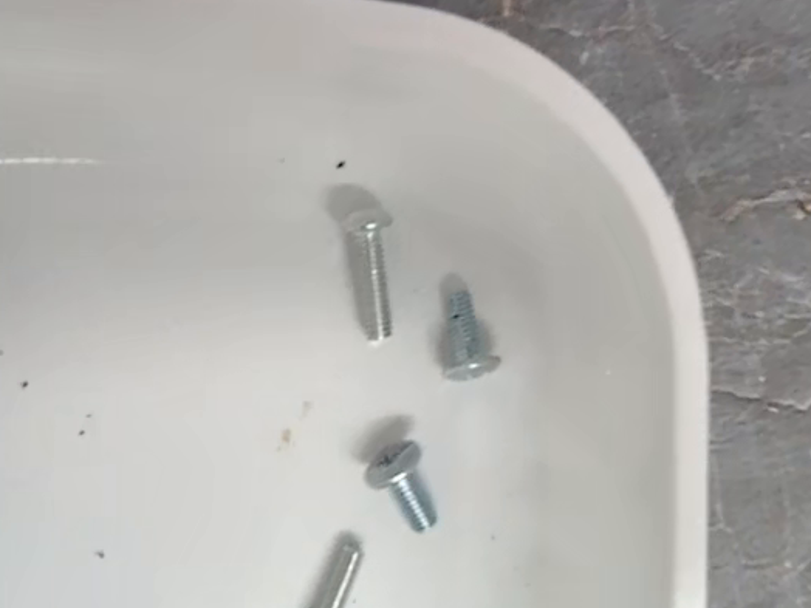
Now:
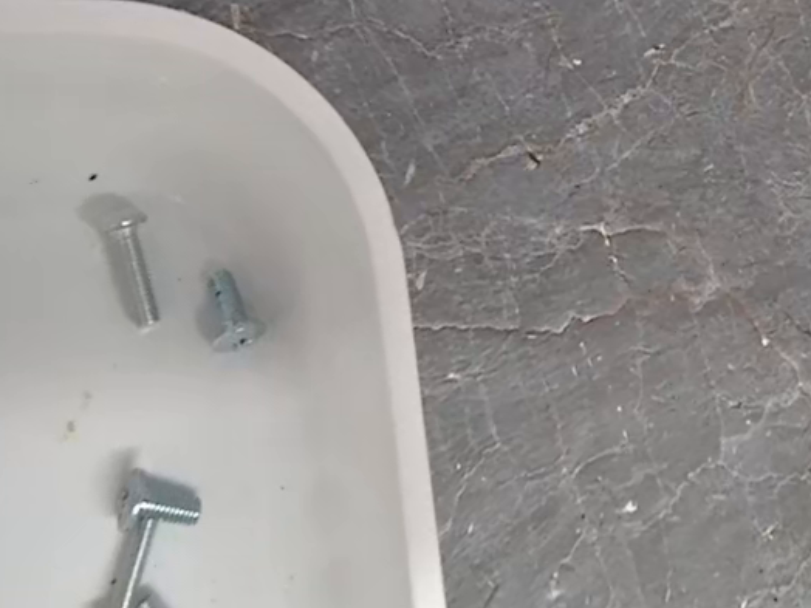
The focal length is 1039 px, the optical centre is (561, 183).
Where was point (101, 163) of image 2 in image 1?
[352, 152]
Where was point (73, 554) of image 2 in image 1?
[273, 574]
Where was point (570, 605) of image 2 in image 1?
out of view
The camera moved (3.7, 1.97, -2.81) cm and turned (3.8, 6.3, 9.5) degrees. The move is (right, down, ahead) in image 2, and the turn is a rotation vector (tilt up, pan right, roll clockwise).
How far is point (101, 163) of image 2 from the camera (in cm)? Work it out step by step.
In image 1: (352, 152)
Lens distortion: small
With the camera's turn undone = (352, 152) rotated by (-3.8, -6.3, -9.5) degrees = (234, 266)
Parallax in x = 234 − 101 = 133 px
Pixels from centre = 234 − 561 = -327 px
Depth = (focal length × move right − pixels from centre × move ahead) ÷ parallax = (1039 × 3.7 − (-327) × (-2.81)) ÷ 133 = (3844.3 − 918.87) ÷ 133 = 2925.43 ÷ 133 = 22.0 cm
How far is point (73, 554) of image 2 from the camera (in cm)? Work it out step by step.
In image 1: (273, 574)
Lens distortion: small, but non-square pixels can throw off triangulation
Depth by eye ≈ 21.0 cm
